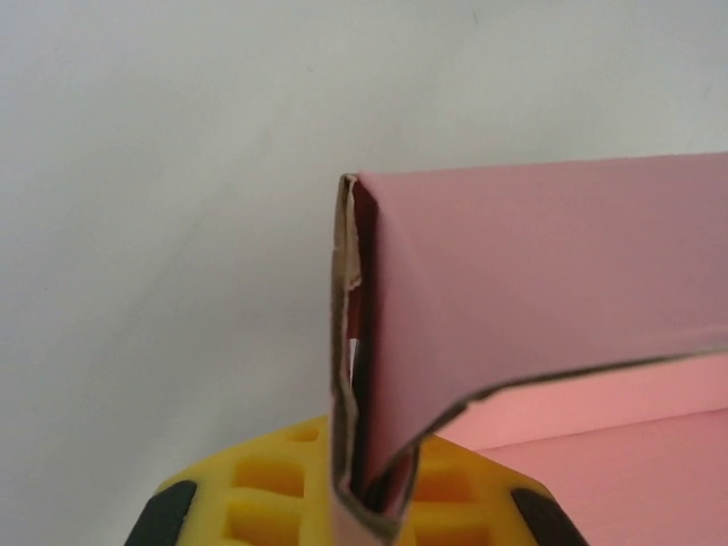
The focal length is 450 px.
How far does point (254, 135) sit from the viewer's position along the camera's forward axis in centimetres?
24.5

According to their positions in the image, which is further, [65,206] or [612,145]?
[65,206]

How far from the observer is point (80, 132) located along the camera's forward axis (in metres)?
0.256

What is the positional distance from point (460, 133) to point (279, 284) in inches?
4.85

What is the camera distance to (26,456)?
0.746 ft

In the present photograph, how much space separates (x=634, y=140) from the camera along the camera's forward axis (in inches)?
8.82

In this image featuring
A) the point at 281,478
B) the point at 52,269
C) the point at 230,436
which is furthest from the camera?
the point at 52,269

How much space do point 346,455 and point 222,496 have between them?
0.066 ft

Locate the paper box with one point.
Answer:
(535,296)

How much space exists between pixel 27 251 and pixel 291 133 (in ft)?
0.532

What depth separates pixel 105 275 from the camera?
0.240 meters

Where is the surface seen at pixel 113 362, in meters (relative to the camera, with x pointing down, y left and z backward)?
(0.047, 0.129, -0.231)

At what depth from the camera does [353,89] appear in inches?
9.61

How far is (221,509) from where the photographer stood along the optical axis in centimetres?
5.8

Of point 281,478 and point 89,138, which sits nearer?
point 281,478

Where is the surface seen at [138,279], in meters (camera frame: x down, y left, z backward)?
(0.003, 0.119, -0.238)

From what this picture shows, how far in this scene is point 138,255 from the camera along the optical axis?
9.45 inches

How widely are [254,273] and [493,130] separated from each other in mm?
145
